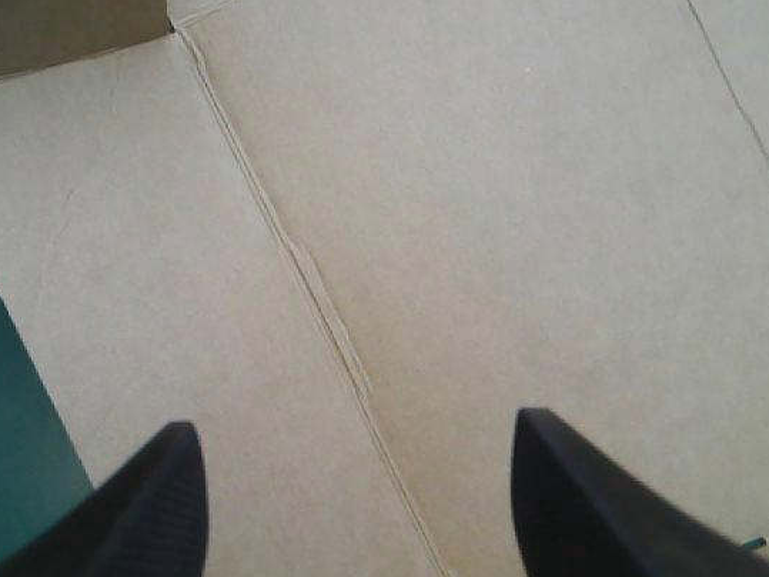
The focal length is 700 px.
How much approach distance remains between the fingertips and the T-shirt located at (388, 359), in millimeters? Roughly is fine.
I can't find the T-shirt in this picture.
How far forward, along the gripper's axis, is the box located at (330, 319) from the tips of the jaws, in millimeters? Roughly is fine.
Approx. 157 millimeters.
